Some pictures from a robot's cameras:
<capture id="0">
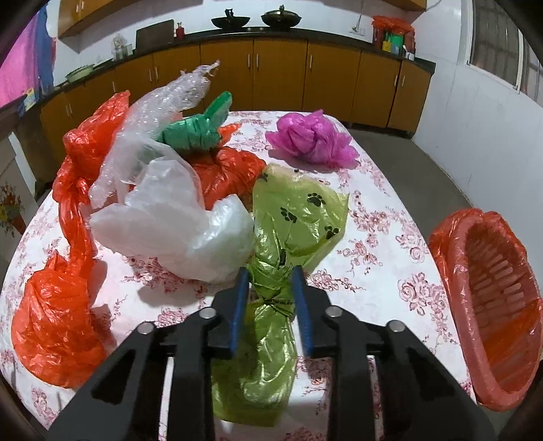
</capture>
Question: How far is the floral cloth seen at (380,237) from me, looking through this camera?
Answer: 16.6 cm.

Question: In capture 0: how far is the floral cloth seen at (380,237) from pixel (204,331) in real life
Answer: 15.9 cm.

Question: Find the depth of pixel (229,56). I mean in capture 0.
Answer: 111.5 cm.

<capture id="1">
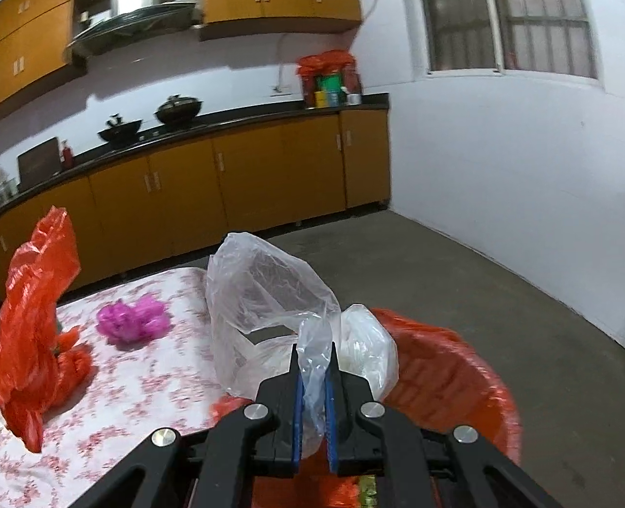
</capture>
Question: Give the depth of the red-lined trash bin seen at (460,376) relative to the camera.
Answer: 28.7 cm.

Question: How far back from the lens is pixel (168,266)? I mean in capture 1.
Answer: 170.4 cm.

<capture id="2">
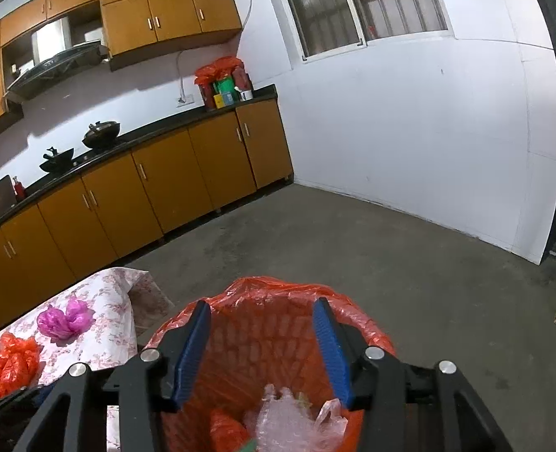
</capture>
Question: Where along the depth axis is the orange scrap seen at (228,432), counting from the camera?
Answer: 25.7 cm.

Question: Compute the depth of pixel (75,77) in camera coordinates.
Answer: 136.4 cm.

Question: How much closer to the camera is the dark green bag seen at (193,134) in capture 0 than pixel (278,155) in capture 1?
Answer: 157.3 cm.

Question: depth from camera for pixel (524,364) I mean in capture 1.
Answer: 78.3 cm.

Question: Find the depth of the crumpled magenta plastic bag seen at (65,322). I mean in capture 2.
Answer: 27.9 cm.

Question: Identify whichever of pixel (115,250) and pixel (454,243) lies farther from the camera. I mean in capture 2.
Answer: Pixel (115,250).

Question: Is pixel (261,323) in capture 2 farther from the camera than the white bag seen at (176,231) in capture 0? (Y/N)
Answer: Y.

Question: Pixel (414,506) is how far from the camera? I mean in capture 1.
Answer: 3.9 cm.

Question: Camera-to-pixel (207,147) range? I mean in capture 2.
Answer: 170.8 cm.

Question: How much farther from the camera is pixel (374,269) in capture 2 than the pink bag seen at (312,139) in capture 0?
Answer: 83.7 cm.

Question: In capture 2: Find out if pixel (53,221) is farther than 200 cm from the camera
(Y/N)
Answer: N.

